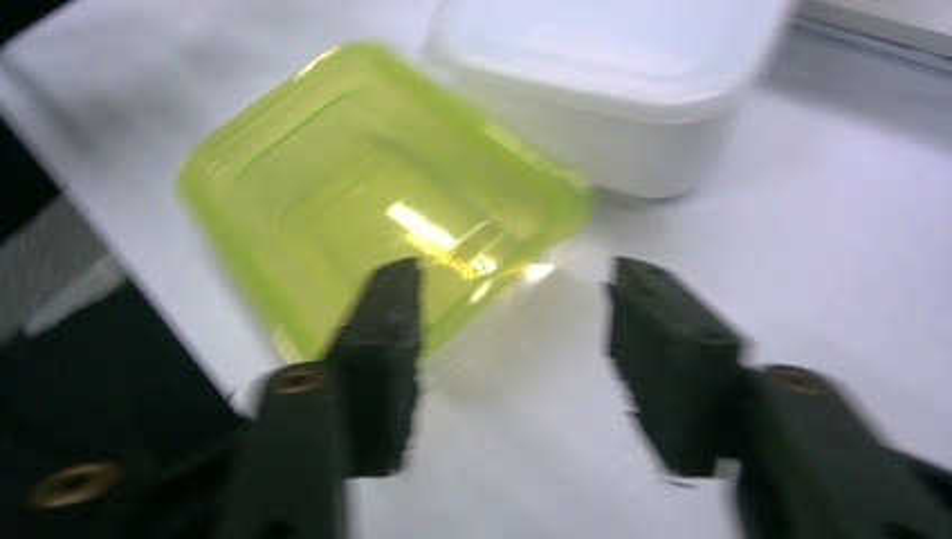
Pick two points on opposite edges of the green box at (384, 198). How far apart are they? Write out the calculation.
Actual size ≈ 11.3 cm
Edge pixels: (247, 295), (491, 124)
Size in the image = √((491 - 247)² + (295 - 124)²) = 298 px
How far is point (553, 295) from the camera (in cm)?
20.4
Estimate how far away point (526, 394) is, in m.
0.188
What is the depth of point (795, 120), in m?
0.219
